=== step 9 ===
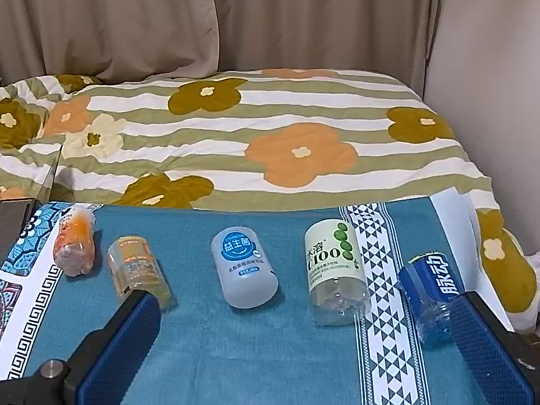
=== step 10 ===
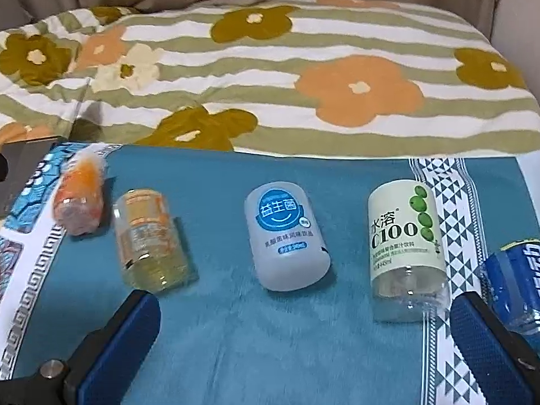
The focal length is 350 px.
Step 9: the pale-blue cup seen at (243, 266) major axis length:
9.3 centimetres.
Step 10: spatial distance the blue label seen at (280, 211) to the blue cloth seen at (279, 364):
12.4 centimetres.
